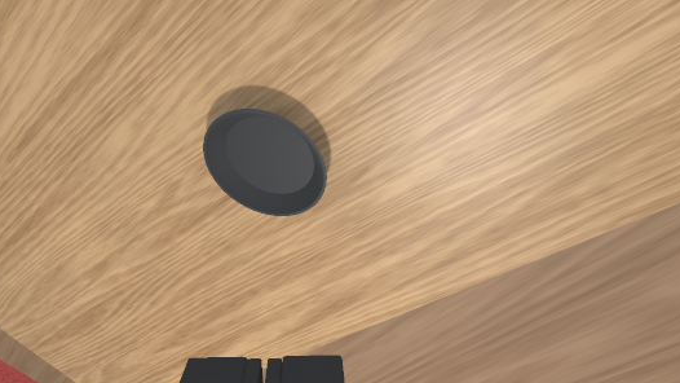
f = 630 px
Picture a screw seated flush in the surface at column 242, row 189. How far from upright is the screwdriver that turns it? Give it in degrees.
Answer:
Around 45°.
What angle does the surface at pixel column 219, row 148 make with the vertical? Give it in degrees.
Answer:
Around 46°.
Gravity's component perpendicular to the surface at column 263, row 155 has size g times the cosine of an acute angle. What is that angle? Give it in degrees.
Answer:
Around 0°.
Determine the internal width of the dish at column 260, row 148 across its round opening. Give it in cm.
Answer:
Around 7.1 centimeters.
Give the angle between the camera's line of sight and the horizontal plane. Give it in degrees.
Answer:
Around 48°.
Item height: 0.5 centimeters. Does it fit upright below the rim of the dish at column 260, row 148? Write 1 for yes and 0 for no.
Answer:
1
